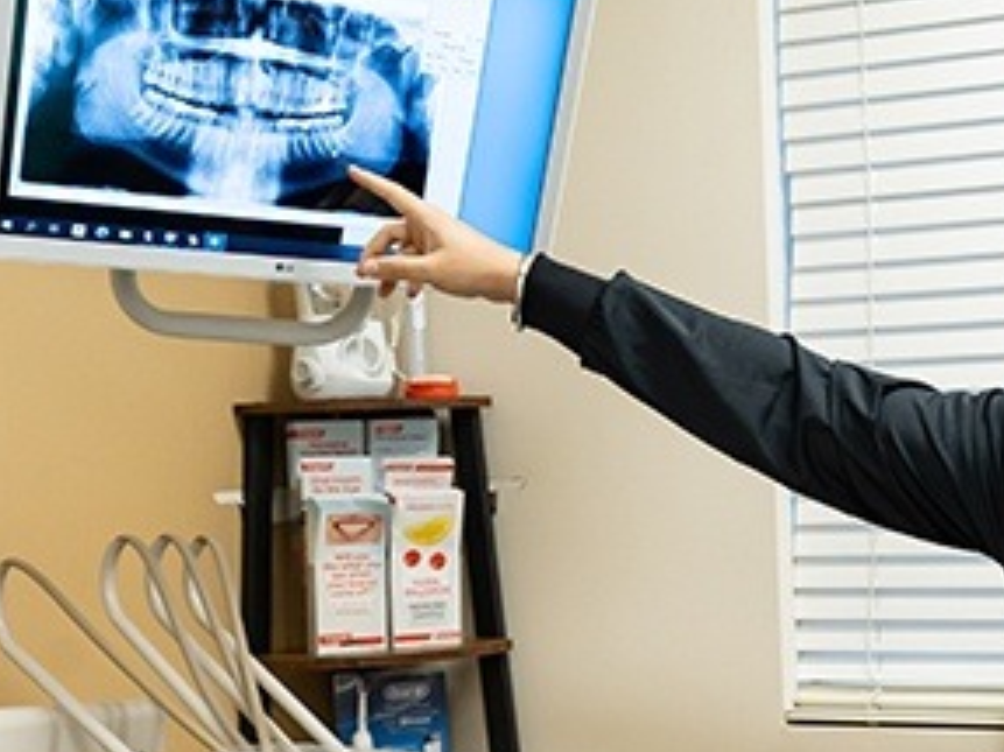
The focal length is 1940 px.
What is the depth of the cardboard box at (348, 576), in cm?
258.4
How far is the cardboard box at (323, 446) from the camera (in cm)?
269.5
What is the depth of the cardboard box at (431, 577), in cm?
263.7
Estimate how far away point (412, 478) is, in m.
2.652
